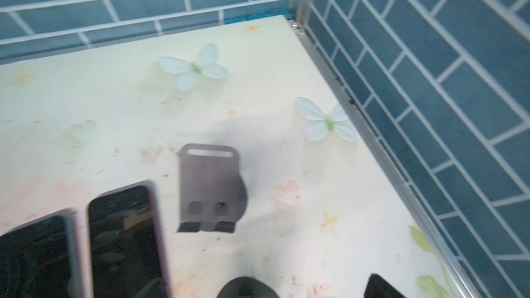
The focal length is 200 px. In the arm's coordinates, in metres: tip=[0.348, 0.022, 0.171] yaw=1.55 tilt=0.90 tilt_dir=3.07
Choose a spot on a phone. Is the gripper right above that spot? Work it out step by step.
Phone: at (125, 234)
Going straight down, the gripper lands at: (250, 277)
Error right in the image ~ -0.145 m
Error up in the image ~ 0.042 m
Image right, in the arm's axes = (cos(yaw), sin(yaw)) = (cos(1.55), sin(1.55)) = (0.021, 1.000)
Image up, in the arm's axes = (-sin(yaw), cos(yaw)) = (-1.000, 0.021)
Move = error right * image right + error up * image up = -0.145 * (0.021, 1.000) + 0.042 * (-1.000, 0.021) = (-0.045, -0.144) m
Target = tip + move = (0.348, 0.022) + (-0.045, -0.144) = (0.303, -0.122) m
Distance to move = sqrt((-0.045)**2 + (-0.144)**2) = 0.151 m
Lined up (within 0.02 m)? 0.151 >= 0.02, so no
